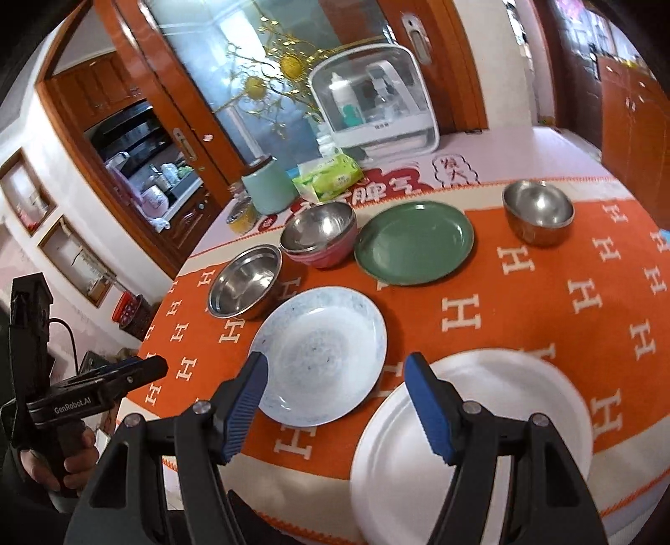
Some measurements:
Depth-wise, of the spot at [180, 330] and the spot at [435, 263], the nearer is the spot at [435, 263].
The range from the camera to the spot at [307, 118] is 64 cm.
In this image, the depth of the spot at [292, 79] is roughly 54 cm.
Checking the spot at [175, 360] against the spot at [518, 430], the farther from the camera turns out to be the spot at [175, 360].
